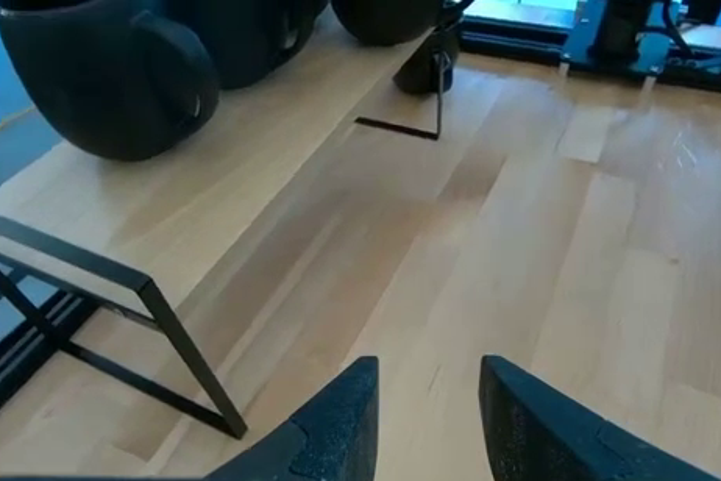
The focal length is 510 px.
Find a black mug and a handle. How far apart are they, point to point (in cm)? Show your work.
Black mug: pixel (114, 64), depth ≈ 29.6 cm
Handle: pixel (169, 32), depth ≈ 29.4 cm
Difference in the image plane ≈ 3.8 cm
Depth difference = 29.6 − 29.4 = 0.2 cm
Distance = √(difference in the image plane² + depth difference²) = √(3.8² + 0.2²) = 3.8 cm
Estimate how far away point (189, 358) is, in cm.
29.3
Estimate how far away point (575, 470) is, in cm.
6.4
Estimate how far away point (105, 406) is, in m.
0.404
